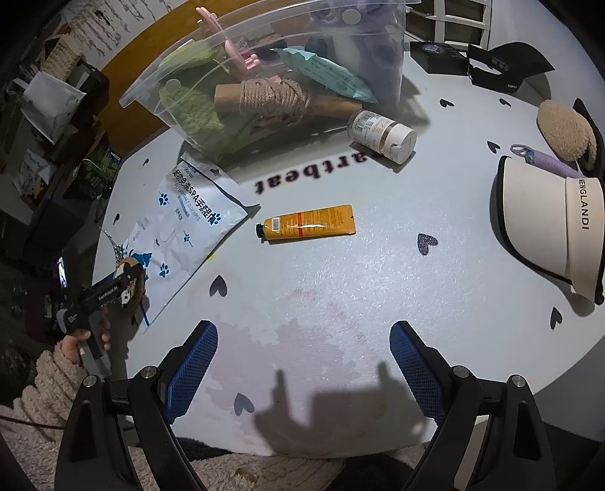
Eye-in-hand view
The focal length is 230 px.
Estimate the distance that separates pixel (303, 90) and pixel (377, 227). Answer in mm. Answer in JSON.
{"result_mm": 197}
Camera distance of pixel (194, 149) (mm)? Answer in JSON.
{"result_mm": 336}
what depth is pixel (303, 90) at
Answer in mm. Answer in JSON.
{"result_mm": 238}
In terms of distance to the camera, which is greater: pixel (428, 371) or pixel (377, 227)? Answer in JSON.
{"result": "pixel (377, 227)"}
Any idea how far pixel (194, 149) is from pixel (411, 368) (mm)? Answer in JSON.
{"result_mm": 417}
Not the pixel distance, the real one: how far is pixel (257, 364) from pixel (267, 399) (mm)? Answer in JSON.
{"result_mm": 42}
